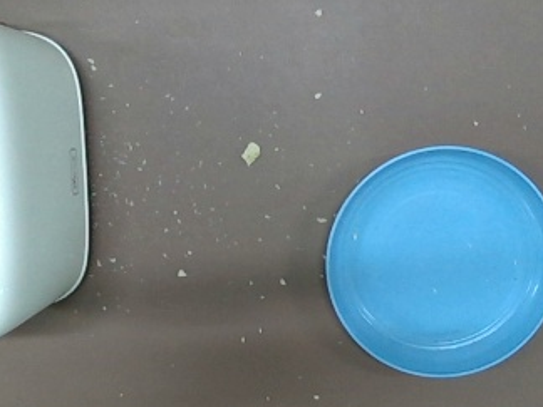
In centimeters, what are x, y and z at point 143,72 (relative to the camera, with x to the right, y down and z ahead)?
(-10.9, -11.2, 55.6)

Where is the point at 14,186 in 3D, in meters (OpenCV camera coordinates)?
(-0.167, -0.011, 0.425)

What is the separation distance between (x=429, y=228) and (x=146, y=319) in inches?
10.31

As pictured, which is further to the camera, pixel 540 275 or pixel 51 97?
pixel 540 275

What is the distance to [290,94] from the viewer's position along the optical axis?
554mm

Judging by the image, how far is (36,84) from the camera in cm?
46.1

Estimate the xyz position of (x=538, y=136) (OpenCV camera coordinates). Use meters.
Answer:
(0.230, -0.058, 0.552)

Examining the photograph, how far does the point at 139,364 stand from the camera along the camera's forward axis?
588 millimetres

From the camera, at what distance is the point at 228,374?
0.586m

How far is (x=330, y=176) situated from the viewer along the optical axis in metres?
0.562

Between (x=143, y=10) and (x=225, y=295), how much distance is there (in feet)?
0.839

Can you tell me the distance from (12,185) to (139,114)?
0.529 ft

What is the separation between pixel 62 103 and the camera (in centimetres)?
50.7

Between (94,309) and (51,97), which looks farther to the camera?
(94,309)

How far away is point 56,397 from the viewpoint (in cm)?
59.5

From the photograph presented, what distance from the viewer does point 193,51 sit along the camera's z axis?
1.813 feet

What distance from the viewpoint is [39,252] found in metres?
0.458

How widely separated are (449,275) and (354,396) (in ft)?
0.455

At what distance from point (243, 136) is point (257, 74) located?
5.4 cm

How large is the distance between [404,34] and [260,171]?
16.9cm

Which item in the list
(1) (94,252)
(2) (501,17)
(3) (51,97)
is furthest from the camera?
(1) (94,252)

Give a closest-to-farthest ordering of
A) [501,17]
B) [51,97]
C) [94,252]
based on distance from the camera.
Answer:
[51,97] → [501,17] → [94,252]
